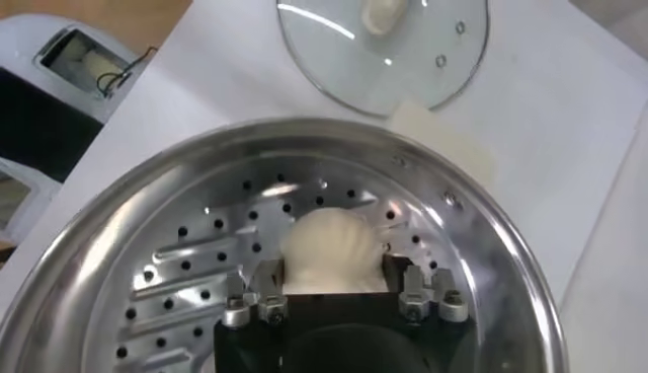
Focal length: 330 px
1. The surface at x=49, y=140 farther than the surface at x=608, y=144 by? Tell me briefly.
Roughly 248 mm farther from the camera.
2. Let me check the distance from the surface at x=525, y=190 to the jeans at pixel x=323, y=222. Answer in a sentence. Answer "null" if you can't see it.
null
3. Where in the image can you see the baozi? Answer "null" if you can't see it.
x=333, y=238
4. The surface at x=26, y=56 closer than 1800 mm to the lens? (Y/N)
Y
